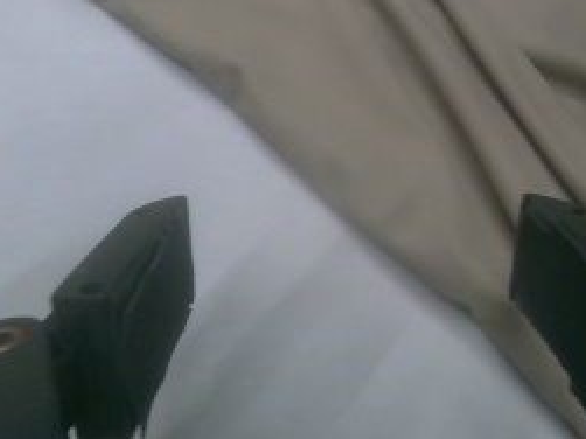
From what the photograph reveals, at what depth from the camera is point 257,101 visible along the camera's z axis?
147 mm

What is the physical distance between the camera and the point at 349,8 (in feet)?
0.55

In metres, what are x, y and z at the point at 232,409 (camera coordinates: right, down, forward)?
(-0.013, 0.042, 0.113)

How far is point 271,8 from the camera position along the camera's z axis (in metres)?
0.16

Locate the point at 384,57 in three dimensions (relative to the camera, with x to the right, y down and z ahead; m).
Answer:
(0.029, -0.052, 0.160)

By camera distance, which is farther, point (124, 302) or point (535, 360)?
point (535, 360)

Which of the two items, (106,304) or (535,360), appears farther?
(535,360)

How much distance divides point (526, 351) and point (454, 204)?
38 mm

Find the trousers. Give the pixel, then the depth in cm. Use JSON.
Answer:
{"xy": [416, 71], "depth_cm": 16.0}

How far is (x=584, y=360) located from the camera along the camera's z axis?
7.7 cm

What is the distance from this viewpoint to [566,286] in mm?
81

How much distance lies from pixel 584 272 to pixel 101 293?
70 millimetres

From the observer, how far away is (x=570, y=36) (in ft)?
0.57

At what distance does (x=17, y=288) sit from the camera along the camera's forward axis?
0.12 m

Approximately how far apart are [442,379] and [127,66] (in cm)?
12.5

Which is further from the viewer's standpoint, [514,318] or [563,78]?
[563,78]

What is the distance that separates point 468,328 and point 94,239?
95 mm

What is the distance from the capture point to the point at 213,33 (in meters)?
0.16
